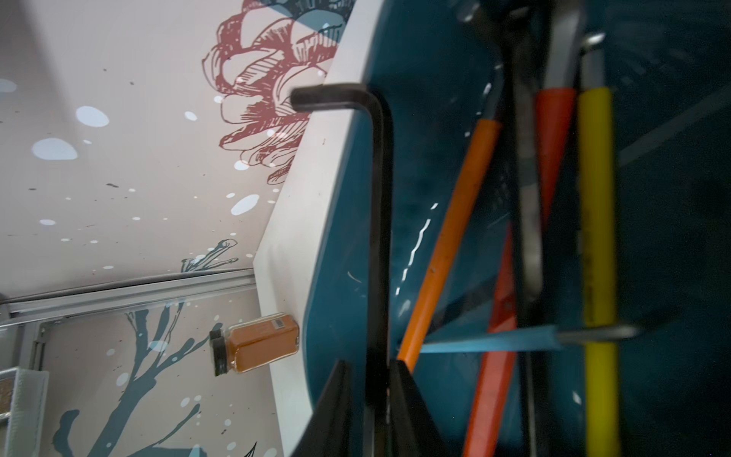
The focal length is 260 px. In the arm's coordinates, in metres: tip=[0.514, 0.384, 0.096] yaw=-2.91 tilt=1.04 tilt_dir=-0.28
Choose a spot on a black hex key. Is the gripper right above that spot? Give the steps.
Black hex key: at (379, 237)
Where the gripper would land: (478, 328)
Error right in the image ≈ 0.003 m
Error up in the image ≈ 0.047 m
Image right, in the arm's axes = (cos(yaw), sin(yaw)) = (cos(-2.91), sin(-2.91)) = (-0.973, -0.230)
Image up, in the arm's axes = (-sin(yaw), cos(yaw)) = (0.230, -0.973)
Move = error right × image right + error up × image up = 0.003 × (-0.973, -0.230) + 0.047 × (0.230, -0.973) = (0.008, -0.046) m
New position = tip + move = (0.514, 0.384) + (0.008, -0.046) = (0.522, 0.338) m
Length of the move = √(0.008² + (-0.046)²) = 0.047 m
Lined up (within 0.02 m)? 0.047 ≥ 0.02, so no
